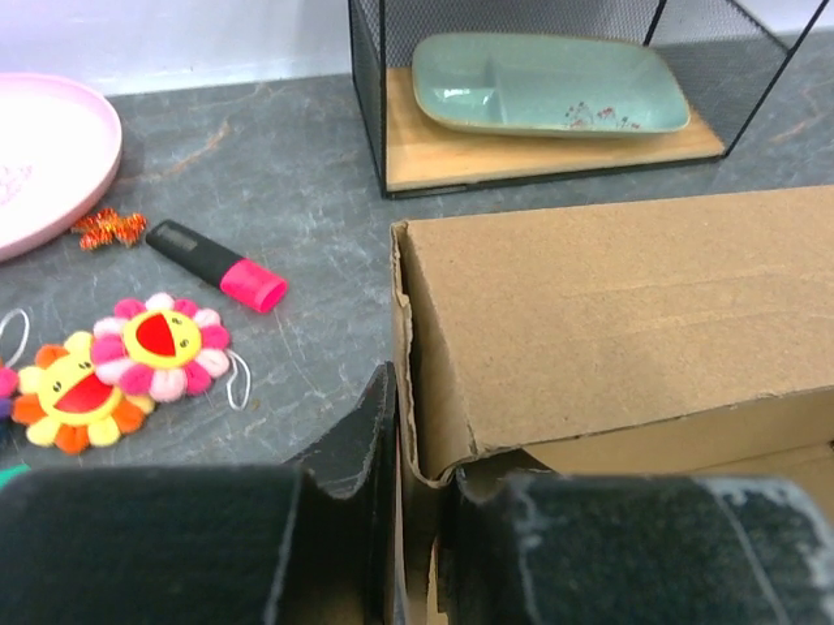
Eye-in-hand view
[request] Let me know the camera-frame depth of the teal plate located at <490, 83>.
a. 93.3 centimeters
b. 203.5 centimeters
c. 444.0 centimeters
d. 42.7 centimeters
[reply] d. 42.7 centimeters
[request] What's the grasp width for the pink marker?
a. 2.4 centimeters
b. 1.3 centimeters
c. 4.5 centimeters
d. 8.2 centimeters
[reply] a. 2.4 centimeters
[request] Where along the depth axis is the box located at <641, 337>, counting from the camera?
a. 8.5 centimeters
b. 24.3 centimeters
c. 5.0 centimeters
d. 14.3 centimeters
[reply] a. 8.5 centimeters
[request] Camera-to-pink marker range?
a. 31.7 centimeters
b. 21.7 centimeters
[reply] a. 31.7 centimeters
